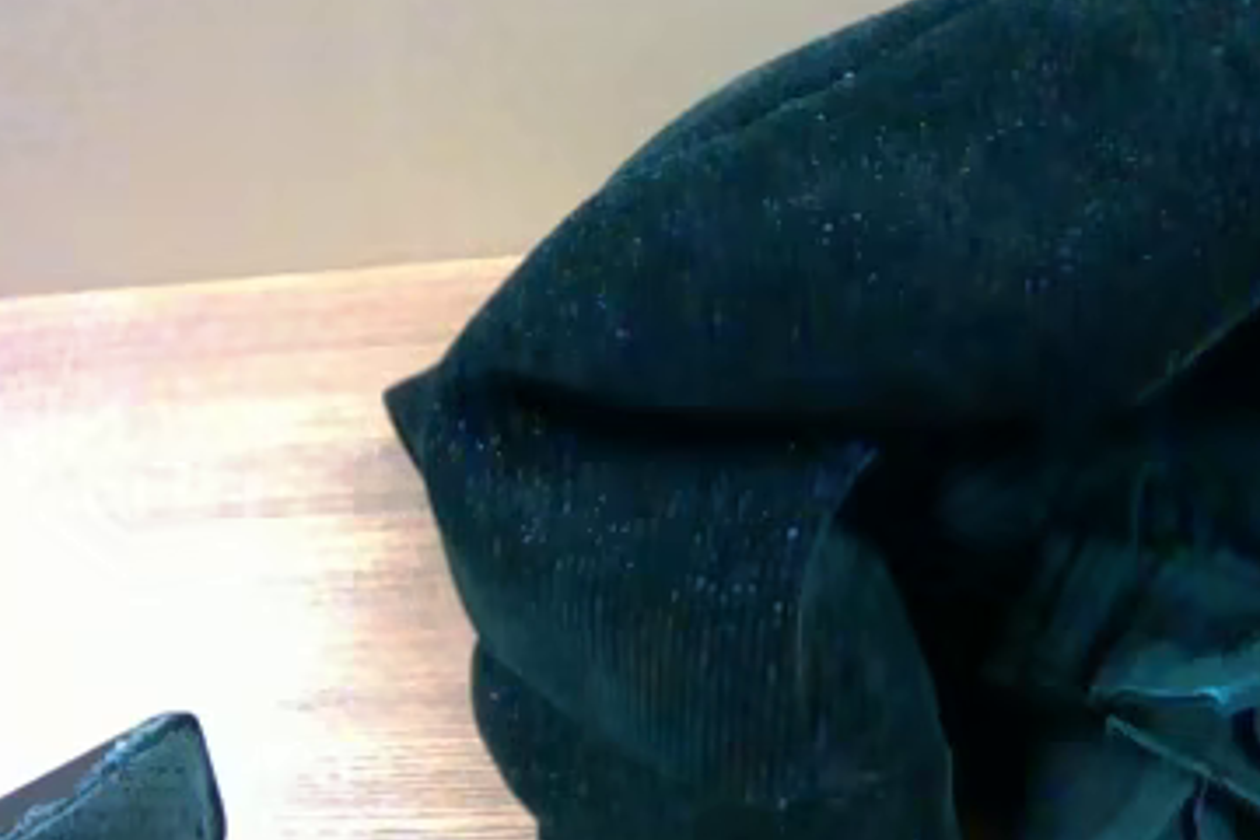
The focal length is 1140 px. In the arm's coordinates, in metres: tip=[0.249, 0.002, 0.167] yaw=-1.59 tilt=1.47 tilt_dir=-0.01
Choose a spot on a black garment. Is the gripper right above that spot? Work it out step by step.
Black garment: at (1153, 292)
Where the gripper would land: below the picture
Offset right in the picture: about 0.055 m
Offset up in the picture: about 0.093 m
Picture right, in the arm's axes = (cos(yaw), sin(yaw)) = (cos(-1.59), sin(-1.59)) = (-0.019, -1.000)
Picture up, in the arm's axes = (-sin(yaw), cos(yaw)) = (1.000, -0.019)
Move = offset right * picture right + offset up * picture up = 0.055 * (-0.019, -1.000) + 0.093 * (1.000, -0.019) = (0.092, -0.057) m
Target = tip + move = (0.249, 0.002) + (0.092, -0.057) = (0.341, -0.055) m
Distance to move = sqrt(0.092^2 + (-0.057)^2) = 0.108 m
Lined up (within 0.02 m)? 0.108 >= 0.02, so no
